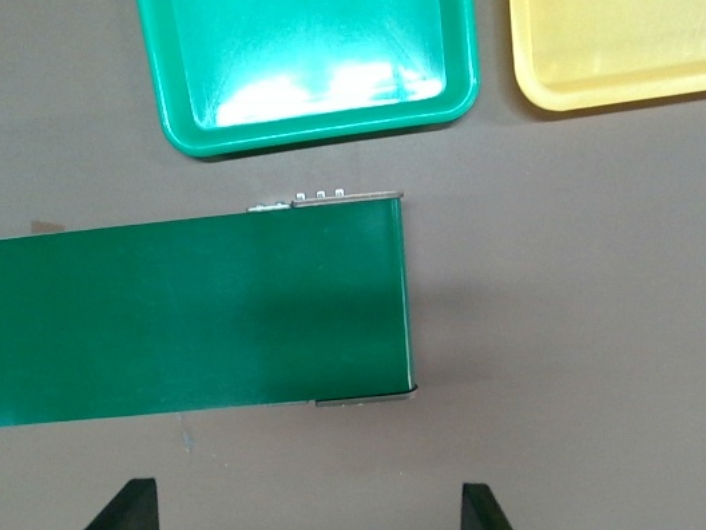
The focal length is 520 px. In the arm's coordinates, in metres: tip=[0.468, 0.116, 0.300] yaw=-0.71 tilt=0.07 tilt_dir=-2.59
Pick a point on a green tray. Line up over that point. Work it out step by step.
Green tray: pixel (269, 64)
Going straight down, the gripper lands at: (337, 329)
Offset right in the picture: about -0.055 m
Offset up in the picture: about 0.207 m
Picture right, in the arm's axes = (cos(yaw), sin(yaw)) = (cos(-0.71), sin(-0.71)) = (0.758, -0.652)
Picture up, in the arm's axes = (-sin(yaw), cos(yaw)) = (0.652, 0.758)
Move = offset right * picture right + offset up * picture up = -0.055 * (0.758, -0.652) + 0.207 * (0.652, 0.758) = (0.093, 0.193) m
New position = tip + move = (0.468, 0.116) + (0.093, 0.193) = (0.561, 0.309) m
Distance to move = sqrt(0.093^2 + 0.193^2) = 0.214 m
Lined up before moving (within 0.02 m)? 0.214 >= 0.02, so no
